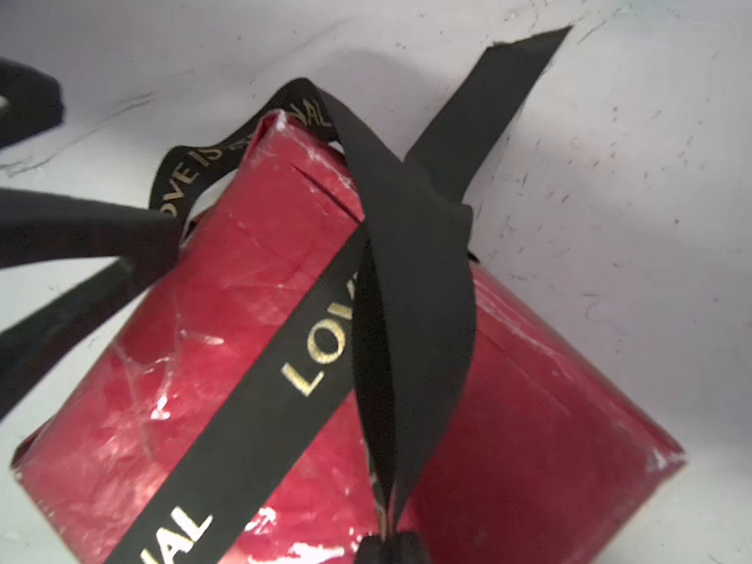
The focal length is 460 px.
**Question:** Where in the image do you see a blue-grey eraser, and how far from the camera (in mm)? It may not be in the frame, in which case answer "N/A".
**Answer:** N/A

